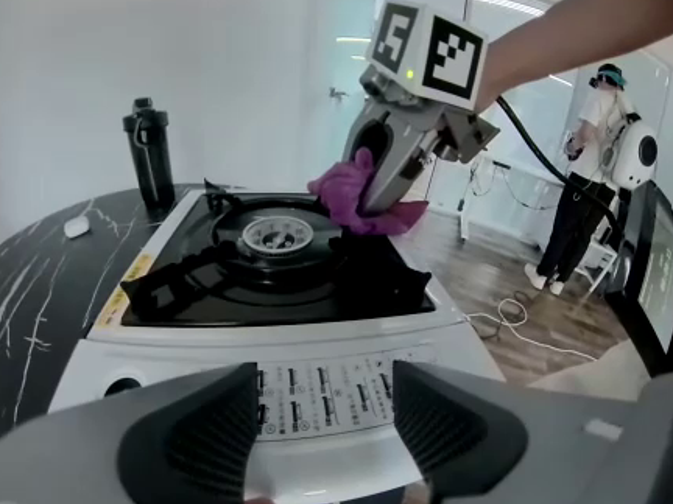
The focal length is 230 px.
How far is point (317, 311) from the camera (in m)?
0.146
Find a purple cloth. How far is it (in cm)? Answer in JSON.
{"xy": [341, 189], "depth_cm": 22.4}
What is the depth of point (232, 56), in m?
0.886
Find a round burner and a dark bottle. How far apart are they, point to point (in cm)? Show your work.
Round burner: pixel (282, 235), depth ≈ 23.4 cm
Dark bottle: pixel (147, 125), depth ≈ 33.7 cm
Difference across the image ≈ 35.3 cm
Depth difference = 33.7 − 23.4 = 10.3 cm
Straight-line distance = √(difference across the image² + depth difference²) = √(35.3² + 10.3²) = 36.8 cm
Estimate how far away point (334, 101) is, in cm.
171.2
